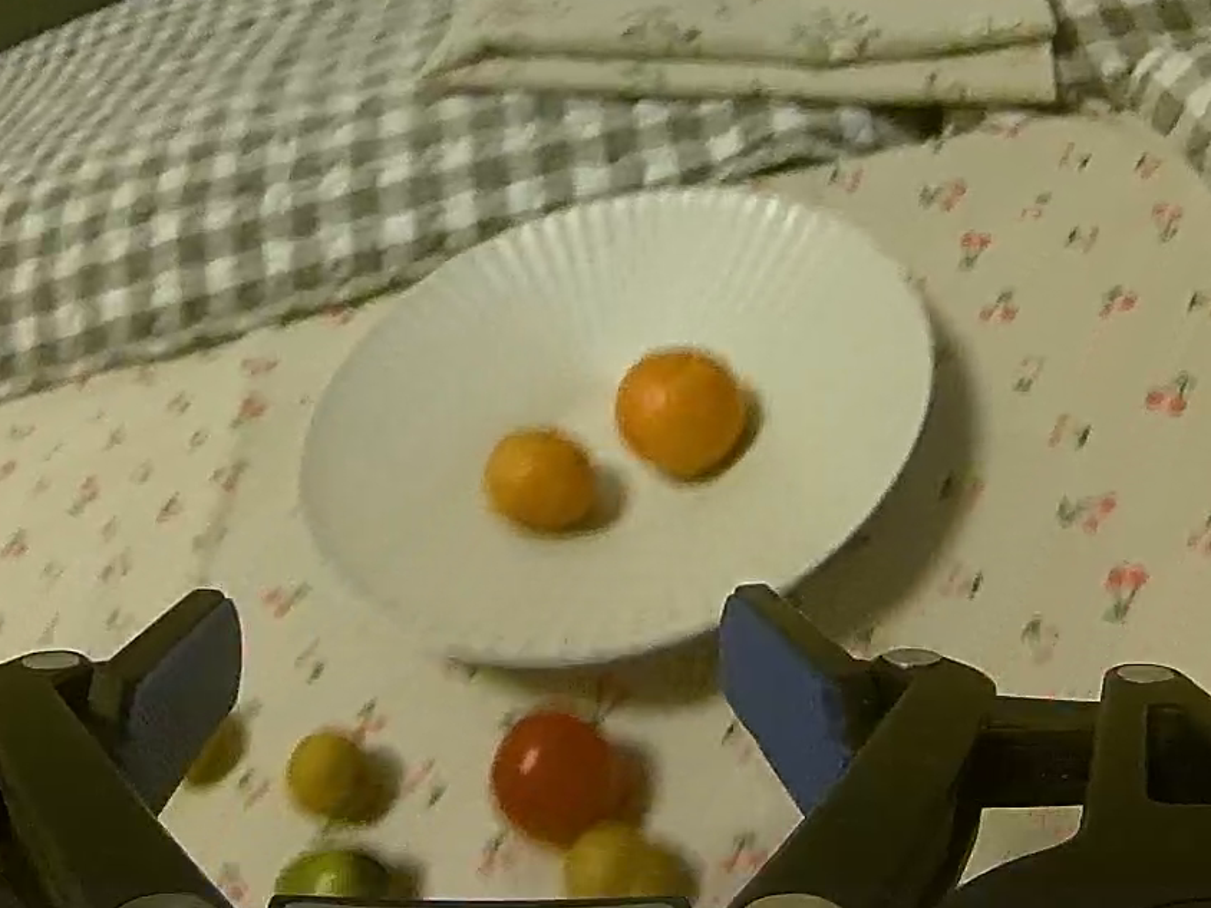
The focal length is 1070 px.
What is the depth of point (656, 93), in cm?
47.0
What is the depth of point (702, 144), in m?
0.450
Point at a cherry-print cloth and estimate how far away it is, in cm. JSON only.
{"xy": [1145, 469], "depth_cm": 27.2}
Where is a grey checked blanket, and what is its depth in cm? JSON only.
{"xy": [213, 158], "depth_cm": 54.4}
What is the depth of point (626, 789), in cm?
27.2
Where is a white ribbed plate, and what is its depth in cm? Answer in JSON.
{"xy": [524, 333], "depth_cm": 40.8}
